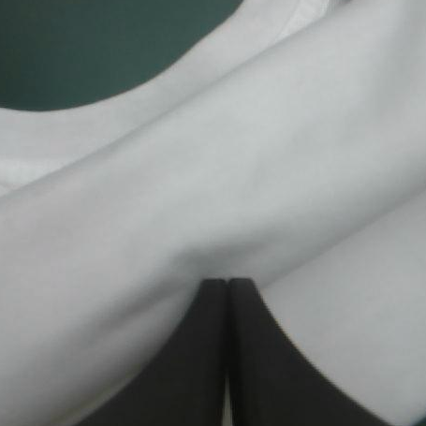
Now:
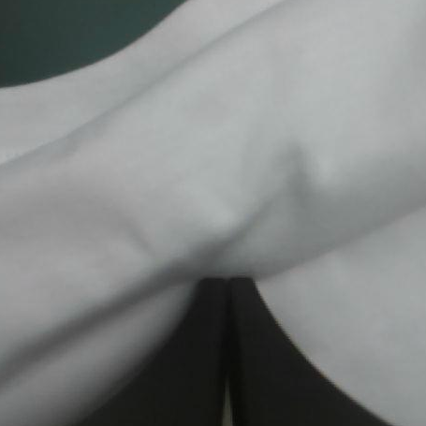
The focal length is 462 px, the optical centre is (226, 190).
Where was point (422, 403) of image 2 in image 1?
[411, 370]
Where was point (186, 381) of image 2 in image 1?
on the gripper
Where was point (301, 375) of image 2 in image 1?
on the gripper
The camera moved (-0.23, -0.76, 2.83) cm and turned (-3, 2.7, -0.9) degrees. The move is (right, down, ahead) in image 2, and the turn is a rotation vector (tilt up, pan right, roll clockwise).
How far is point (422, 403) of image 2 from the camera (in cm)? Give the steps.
Match in image 1: (411, 370)
Lens distortion: small
Corrected for the turn = (411, 370) rotated by (3, -2.7, 0.9) degrees = (380, 342)
Shift in y = 342 - 403 = -61 px
Pixels from centre = 342 - 190 = 152 px
Depth = (focal length · move down - pixels from centre · move ahead) / shift = (462 · (-0.76) - 152 · 2.83) / (-61) = (-351.12 - 430.16) / (-61) = -781.28 / (-61) = 12.8 cm
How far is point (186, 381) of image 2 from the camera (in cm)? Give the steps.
Match in image 1: it moves with the camera, so can't triangulate
Estimated depth ≈ 7.3 cm
